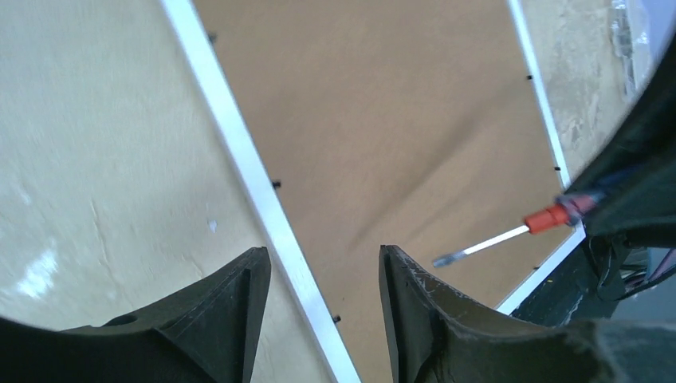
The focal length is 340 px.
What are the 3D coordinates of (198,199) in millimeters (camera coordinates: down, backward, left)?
(3, -209, 88)

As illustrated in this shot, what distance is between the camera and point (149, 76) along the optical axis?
19.8 centimetres

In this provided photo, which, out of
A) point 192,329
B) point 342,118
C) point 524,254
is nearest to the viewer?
point 192,329

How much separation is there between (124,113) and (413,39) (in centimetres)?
22.3

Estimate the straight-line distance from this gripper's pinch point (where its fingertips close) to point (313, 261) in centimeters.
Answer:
9.1

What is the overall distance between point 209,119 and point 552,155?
362 mm

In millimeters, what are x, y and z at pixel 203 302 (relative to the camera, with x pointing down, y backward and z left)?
(27, -85, 35)

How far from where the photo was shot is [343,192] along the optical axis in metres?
0.249

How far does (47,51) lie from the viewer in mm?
176

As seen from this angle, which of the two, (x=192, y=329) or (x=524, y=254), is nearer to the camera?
(x=192, y=329)

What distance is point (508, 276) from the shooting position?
13.20 inches

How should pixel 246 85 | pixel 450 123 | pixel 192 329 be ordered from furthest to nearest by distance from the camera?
1. pixel 450 123
2. pixel 246 85
3. pixel 192 329

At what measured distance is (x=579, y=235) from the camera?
395 millimetres

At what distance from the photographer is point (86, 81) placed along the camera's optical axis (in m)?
0.184

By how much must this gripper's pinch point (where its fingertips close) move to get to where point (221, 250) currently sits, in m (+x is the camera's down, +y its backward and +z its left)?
(0.010, -0.067, 0.069)

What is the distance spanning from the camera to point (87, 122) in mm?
183

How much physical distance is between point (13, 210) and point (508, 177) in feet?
1.222

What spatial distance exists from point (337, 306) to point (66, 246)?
0.164 m

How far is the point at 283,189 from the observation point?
0.742 feet

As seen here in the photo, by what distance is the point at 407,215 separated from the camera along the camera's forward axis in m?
0.277

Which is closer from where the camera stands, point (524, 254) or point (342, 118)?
point (342, 118)

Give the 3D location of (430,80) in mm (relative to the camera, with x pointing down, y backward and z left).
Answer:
(-99, -295, -76)

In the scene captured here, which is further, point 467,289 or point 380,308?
point 467,289

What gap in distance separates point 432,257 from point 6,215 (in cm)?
27.3

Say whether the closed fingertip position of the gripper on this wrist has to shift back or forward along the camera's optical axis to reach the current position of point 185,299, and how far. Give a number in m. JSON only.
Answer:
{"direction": "back", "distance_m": 0.062}

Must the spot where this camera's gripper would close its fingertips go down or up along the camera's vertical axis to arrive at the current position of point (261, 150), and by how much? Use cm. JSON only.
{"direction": "up", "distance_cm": 5.3}

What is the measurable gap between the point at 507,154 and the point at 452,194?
0.292 feet
